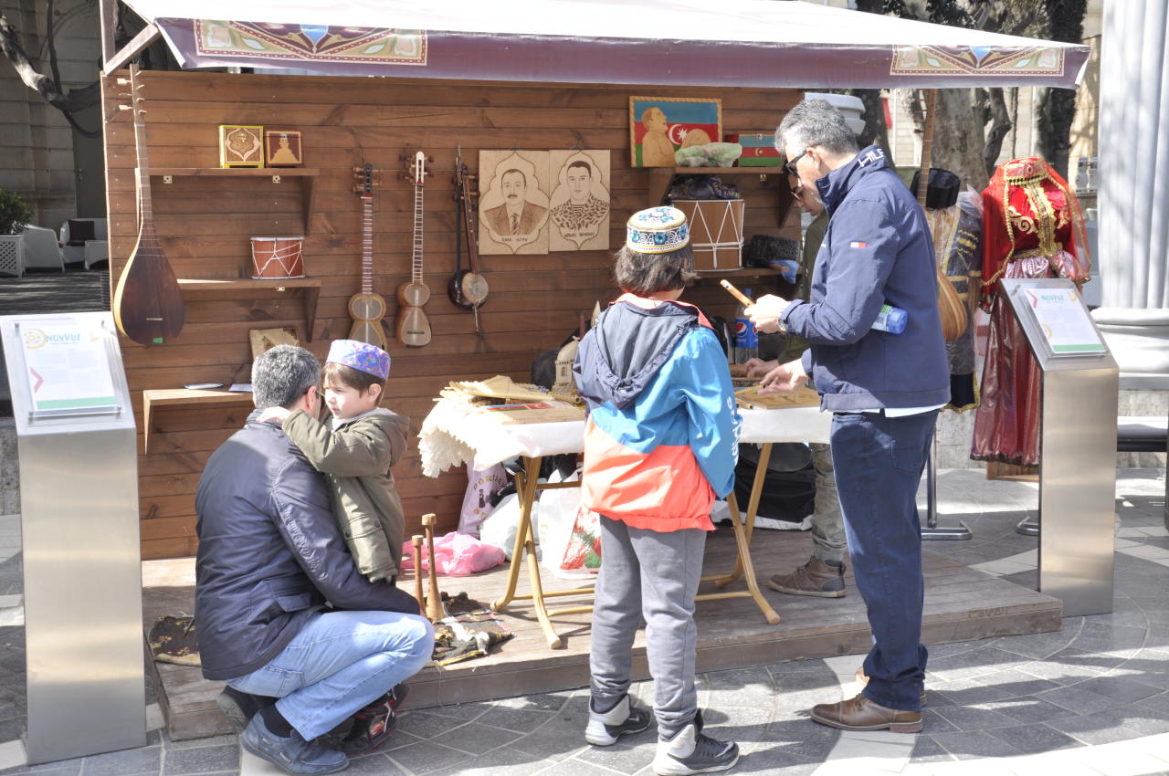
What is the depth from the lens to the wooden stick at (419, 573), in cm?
418.8
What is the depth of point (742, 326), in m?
5.961
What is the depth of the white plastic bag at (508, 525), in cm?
539.8
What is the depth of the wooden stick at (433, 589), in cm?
435.9
